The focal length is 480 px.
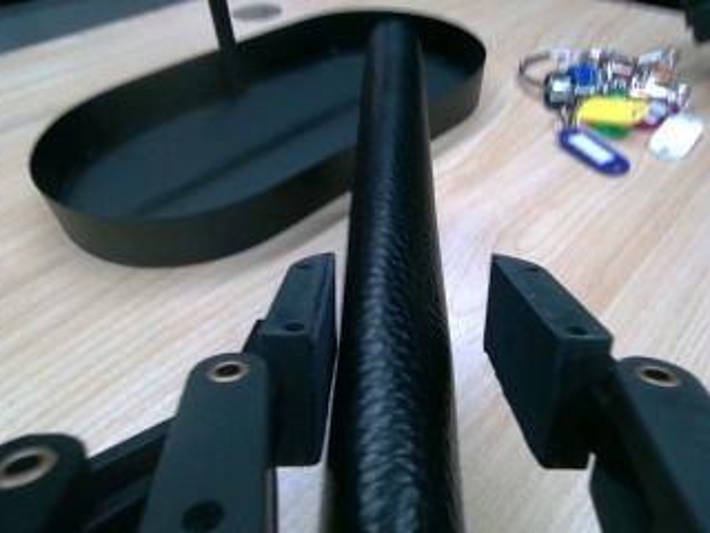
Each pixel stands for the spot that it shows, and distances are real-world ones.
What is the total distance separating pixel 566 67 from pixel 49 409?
0.393 metres

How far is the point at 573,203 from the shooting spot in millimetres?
252

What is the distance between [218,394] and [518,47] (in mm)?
419

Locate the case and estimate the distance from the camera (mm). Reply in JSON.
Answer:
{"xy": [391, 223], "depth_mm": 112}

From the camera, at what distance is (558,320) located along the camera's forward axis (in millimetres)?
75

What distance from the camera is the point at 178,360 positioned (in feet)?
0.636

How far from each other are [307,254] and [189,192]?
0.284 feet

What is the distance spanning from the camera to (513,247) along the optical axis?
23.1 centimetres

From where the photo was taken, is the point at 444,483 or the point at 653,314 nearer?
the point at 444,483

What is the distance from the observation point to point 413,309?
0.091m

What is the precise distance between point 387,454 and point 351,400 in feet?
0.038

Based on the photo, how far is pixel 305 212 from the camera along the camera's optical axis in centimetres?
24.8

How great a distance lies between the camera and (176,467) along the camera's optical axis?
52 mm

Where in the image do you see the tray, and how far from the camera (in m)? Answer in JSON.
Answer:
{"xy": [231, 145], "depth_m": 0.304}

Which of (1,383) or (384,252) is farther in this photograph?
(1,383)

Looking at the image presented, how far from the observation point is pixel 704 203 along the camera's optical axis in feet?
0.814

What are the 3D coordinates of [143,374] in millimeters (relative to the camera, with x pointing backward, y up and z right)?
(-190, -42, -83)

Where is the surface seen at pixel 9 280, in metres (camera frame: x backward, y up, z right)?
(-0.228, -0.007, -0.162)

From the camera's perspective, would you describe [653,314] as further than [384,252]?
Yes
